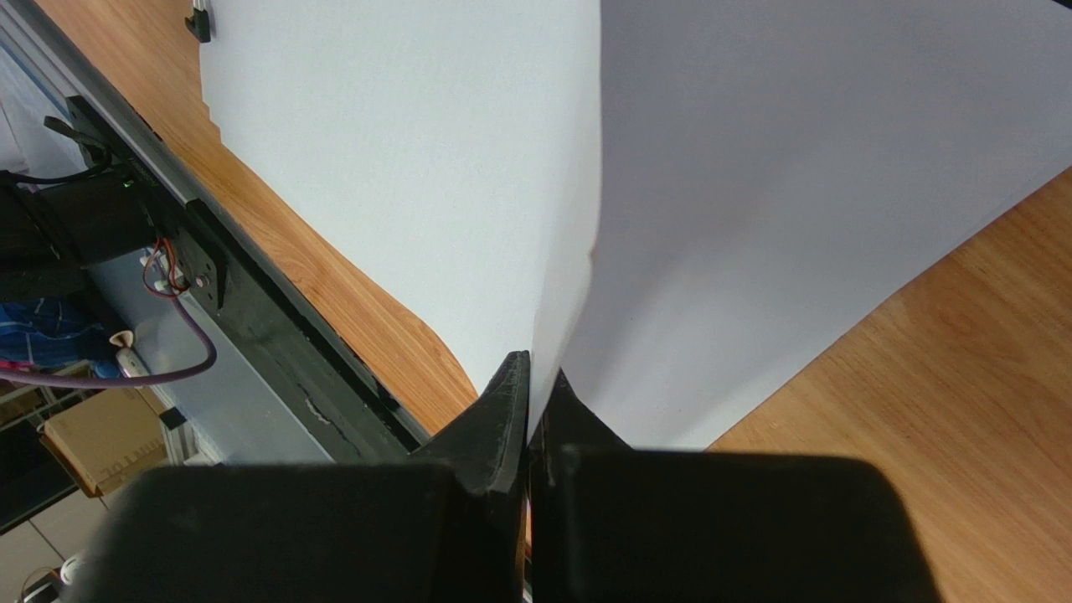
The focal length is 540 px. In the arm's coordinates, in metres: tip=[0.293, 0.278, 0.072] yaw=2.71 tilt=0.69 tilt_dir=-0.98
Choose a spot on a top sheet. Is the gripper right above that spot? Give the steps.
Top sheet: at (806, 188)
Where the gripper would land: (622, 279)
Offset right in the image ≈ 0.050 m
Offset up in the image ≈ 0.044 m
Image right, in the arm's axes = (cos(yaw), sin(yaw)) = (cos(2.71), sin(2.71)) = (-0.908, 0.418)
Image up, in the arm's axes = (-sin(yaw), cos(yaw)) = (-0.418, -0.908)
Move = offset right · image right + offset up · image up = 0.050 · (-0.908, 0.418) + 0.044 · (-0.418, -0.908) = (-0.064, -0.019) m
Goal = tip + move = (0.293, 0.278) + (-0.064, -0.019) = (0.229, 0.259) m
Length of the move = √((-0.064)² + (-0.019)²) = 0.067 m
Lined up (within 0.02 m)? 0.067 ≥ 0.02, so no
